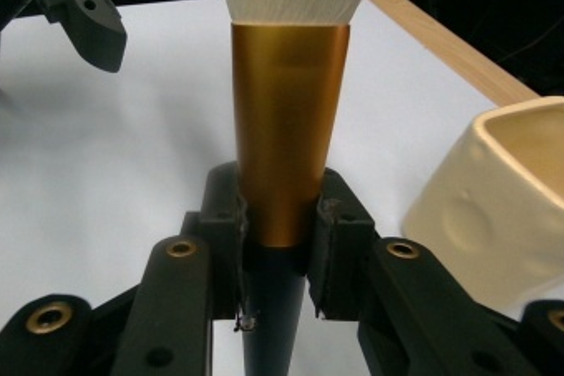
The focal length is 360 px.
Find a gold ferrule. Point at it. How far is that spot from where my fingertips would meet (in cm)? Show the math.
Where the fingertips would meet: pixel (263, 197), depth ≈ 11.2 cm
Gold ferrule: pixel (287, 57), depth ≈ 6.6 cm
Ahead = object depth - fingertip depth = 6.6 - 11.2 = -4.6 cm
Right of the fingertips ≈ 0.1 cm
Down from the fingertips ≈ -2.8 cm
Distance = √(ahead² + right² + down²) = √((-4.6)² + 0.1² + (-2.8)²) = 5.4 cm
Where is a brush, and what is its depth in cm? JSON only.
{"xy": [291, 12], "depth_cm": 6.1}
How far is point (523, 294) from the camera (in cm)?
19.8
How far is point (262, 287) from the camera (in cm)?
9.3
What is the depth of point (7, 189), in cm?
29.1
